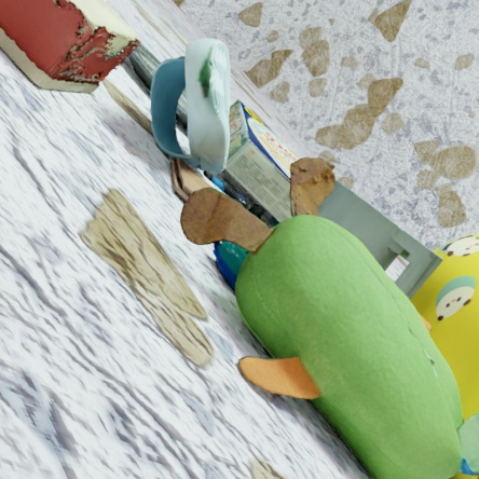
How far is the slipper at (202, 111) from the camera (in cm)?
89.6
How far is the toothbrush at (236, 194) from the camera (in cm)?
97.6
